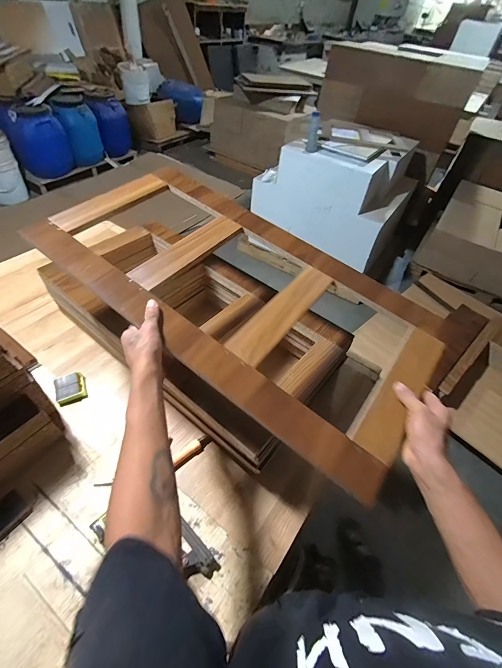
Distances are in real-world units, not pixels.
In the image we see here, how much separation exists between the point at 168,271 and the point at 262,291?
1.028 feet

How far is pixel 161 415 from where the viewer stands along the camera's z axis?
1.389ft

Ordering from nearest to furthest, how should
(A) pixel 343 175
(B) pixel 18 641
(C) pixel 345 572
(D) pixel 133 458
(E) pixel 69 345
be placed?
1. (D) pixel 133 458
2. (B) pixel 18 641
3. (E) pixel 69 345
4. (C) pixel 345 572
5. (A) pixel 343 175

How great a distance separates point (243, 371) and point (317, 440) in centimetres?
14.5

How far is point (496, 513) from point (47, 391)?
1991mm

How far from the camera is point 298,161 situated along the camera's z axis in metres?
2.108

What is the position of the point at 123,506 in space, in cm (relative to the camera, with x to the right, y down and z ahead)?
(-13.6, 18.3, 33.7)

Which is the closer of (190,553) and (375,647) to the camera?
(375,647)

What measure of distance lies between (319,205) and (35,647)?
233.2 centimetres

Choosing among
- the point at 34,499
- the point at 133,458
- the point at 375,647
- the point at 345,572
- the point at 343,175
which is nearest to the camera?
the point at 375,647

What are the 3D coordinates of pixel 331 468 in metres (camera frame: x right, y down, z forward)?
(0.105, 0.176, 0.414)

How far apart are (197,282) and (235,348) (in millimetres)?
500

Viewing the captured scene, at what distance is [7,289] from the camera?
40.39 inches

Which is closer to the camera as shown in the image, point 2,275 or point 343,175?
point 2,275

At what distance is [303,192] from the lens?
7.179ft

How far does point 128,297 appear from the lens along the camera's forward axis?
557mm

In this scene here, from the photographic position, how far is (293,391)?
0.673 metres

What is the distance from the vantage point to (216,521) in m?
0.626

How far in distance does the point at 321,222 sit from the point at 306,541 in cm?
192.5

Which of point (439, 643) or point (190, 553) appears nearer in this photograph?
point (439, 643)

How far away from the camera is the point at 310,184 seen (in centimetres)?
214.5

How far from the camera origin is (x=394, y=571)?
1296mm

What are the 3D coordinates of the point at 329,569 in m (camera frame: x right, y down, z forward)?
(0.320, 0.965, 1.300)
